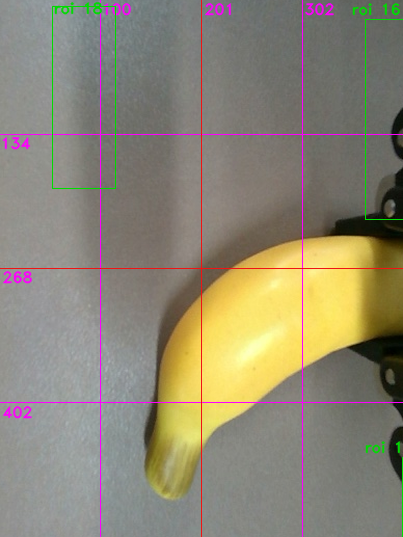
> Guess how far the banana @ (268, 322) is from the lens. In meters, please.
0.12 m
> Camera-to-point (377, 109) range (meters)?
0.16 m
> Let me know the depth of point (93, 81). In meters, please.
0.13 m
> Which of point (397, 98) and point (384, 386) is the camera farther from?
point (397, 98)
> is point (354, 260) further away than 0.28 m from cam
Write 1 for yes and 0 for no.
0
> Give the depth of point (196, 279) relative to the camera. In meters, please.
0.15 m
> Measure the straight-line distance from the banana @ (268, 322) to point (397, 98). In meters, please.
0.11 m
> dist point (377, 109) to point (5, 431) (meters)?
0.18 m
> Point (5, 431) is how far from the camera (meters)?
0.14 m
